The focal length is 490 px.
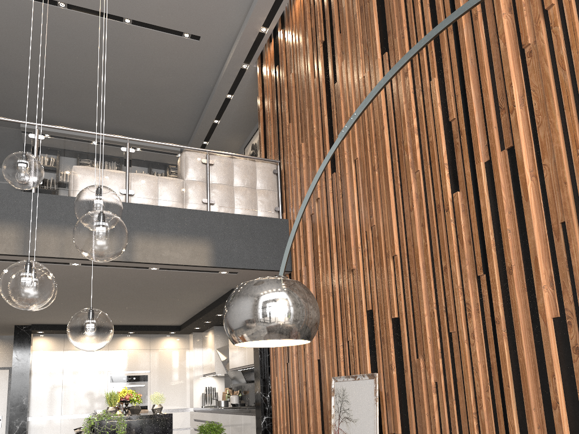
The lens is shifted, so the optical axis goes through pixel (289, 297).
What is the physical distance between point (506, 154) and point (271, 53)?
4.41 meters

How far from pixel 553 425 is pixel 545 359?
0.33 m

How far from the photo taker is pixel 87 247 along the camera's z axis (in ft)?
7.13

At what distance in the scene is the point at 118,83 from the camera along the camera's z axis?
733 cm

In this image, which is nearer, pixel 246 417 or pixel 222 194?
pixel 222 194

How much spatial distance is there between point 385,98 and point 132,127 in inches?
234

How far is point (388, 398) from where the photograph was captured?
3706 mm

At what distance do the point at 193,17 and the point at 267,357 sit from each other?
4.30 meters

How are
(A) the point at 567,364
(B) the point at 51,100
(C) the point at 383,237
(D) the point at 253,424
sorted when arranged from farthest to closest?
(B) the point at 51,100
(D) the point at 253,424
(C) the point at 383,237
(A) the point at 567,364

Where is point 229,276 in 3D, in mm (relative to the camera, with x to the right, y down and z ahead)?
(-672, -240, 5524)

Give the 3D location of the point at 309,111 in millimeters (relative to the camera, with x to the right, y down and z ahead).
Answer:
(209, -1941, 5163)

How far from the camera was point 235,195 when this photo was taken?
5.44 m

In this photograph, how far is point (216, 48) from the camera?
670cm

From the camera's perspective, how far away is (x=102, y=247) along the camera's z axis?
7.16 feet

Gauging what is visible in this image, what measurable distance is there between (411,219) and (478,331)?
987mm

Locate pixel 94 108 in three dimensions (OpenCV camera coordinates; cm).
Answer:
(-313, -303, 794)

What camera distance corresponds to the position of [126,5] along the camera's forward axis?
5.89 metres

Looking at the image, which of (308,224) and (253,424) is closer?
(308,224)

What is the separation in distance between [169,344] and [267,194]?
15.8 ft

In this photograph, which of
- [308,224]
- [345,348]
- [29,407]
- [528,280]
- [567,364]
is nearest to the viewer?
[567,364]

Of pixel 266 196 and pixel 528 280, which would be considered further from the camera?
pixel 266 196

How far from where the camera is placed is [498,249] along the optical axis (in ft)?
9.22

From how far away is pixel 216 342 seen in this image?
8.62 m
